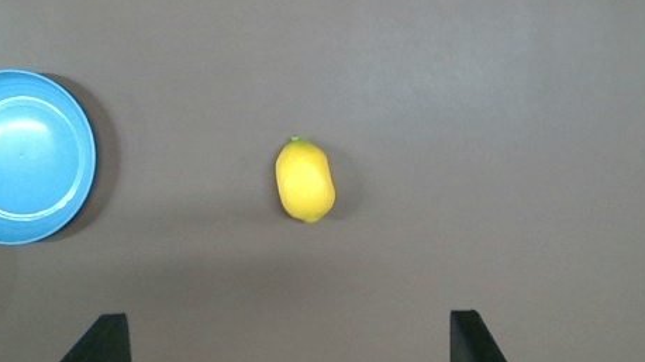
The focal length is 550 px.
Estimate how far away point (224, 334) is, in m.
0.618
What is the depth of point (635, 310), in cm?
59.3
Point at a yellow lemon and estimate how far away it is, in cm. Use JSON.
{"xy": [306, 189], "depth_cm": 55.4}
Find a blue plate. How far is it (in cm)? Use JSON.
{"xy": [9, 142], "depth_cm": 62.5}
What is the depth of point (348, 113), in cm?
61.4
